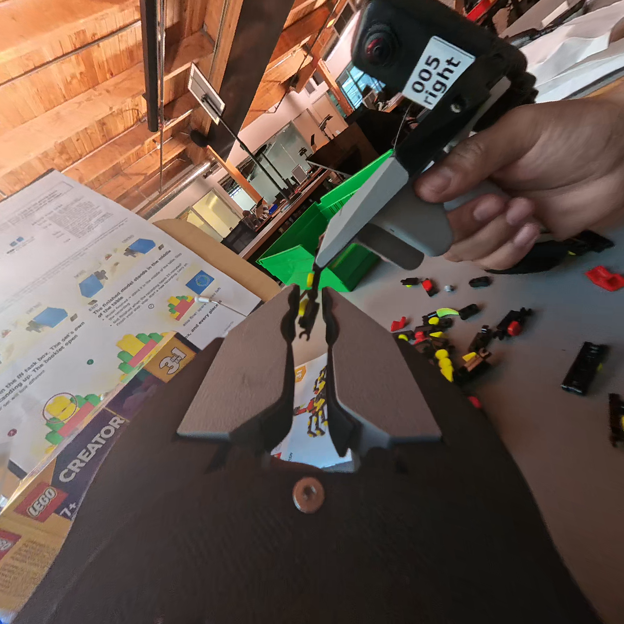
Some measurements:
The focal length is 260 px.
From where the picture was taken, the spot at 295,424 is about 0.252 m away.
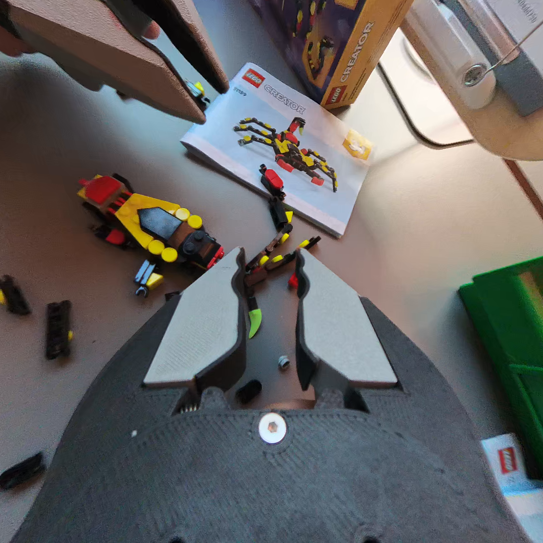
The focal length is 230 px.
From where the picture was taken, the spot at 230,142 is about 0.169 m away.
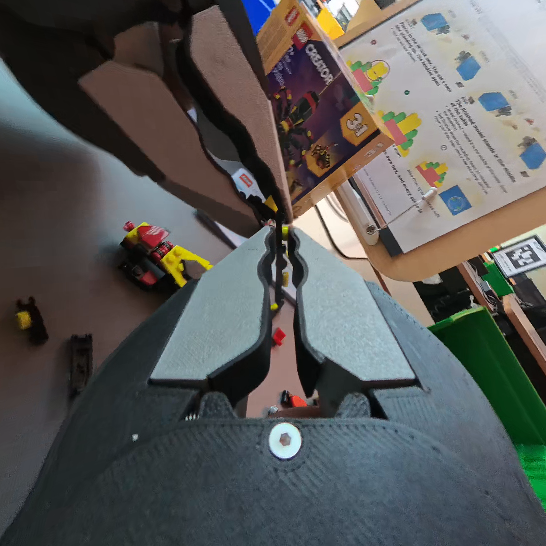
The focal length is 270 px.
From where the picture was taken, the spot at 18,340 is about 0.126 m away.
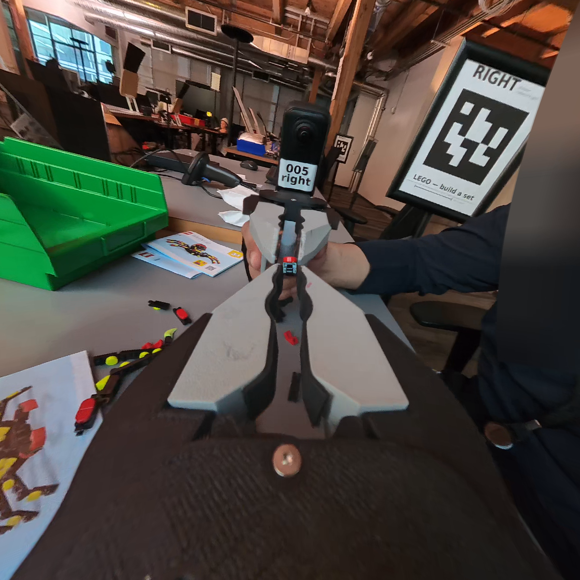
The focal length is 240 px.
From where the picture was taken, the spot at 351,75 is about 2.957 m away.
